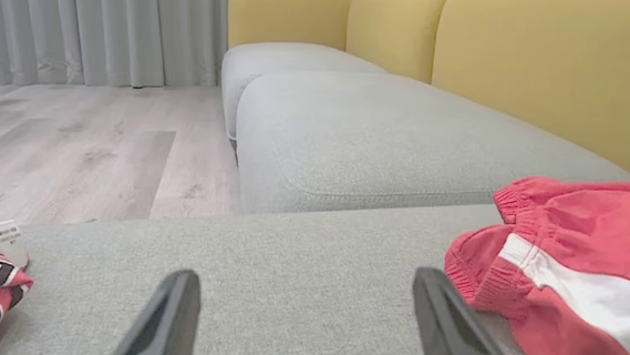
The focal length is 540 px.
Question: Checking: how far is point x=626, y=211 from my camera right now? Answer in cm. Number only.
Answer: 35.0

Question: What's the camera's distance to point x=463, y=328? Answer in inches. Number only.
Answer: 3.4

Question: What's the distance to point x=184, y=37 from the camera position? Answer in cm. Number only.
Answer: 363.6

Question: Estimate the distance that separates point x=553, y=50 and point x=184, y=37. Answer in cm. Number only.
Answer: 291.2

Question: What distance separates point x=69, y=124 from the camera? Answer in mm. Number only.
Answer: 2511

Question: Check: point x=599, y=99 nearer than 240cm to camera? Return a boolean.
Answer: True

